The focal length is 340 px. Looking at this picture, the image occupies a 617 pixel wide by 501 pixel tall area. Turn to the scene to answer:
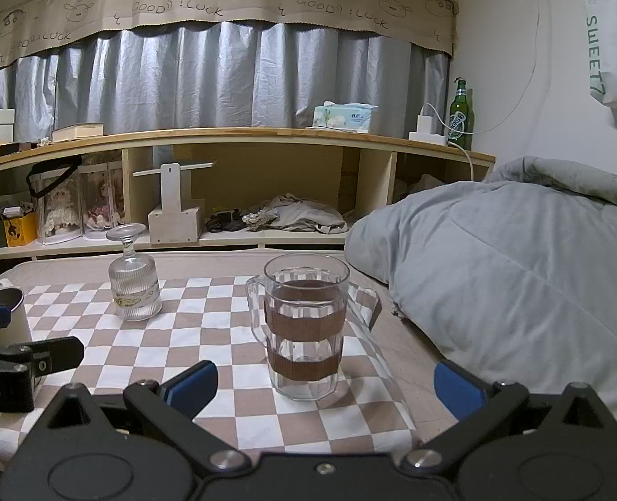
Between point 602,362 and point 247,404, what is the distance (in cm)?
38.2

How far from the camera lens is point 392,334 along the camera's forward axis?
577mm

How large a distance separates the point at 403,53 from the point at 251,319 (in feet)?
3.550

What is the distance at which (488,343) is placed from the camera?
15.33 inches

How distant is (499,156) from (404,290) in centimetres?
63.5

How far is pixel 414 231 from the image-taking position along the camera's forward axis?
25.23 inches

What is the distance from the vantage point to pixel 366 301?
2.066 ft

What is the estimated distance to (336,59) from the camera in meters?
1.050

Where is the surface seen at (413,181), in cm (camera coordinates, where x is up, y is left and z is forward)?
(24.1, -35.5, 109.8)

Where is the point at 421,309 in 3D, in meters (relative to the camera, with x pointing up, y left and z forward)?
(-0.093, -0.182, 0.518)

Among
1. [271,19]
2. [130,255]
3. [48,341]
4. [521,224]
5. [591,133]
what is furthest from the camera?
[271,19]

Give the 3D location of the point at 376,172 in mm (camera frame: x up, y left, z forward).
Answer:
(235, -198, 969)

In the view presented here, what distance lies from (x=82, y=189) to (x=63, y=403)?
0.978m

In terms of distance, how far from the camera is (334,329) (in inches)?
11.49

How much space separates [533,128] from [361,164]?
56.2 cm

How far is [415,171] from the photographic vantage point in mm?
1093

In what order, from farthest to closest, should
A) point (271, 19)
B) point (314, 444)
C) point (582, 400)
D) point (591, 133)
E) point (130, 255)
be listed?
point (271, 19) > point (591, 133) > point (130, 255) > point (314, 444) > point (582, 400)

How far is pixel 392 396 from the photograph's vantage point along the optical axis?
1.055 ft

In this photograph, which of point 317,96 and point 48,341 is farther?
point 317,96

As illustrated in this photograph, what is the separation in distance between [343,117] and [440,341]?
694 millimetres

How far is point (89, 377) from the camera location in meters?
0.305

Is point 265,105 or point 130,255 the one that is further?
point 265,105

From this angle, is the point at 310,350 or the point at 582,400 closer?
the point at 582,400
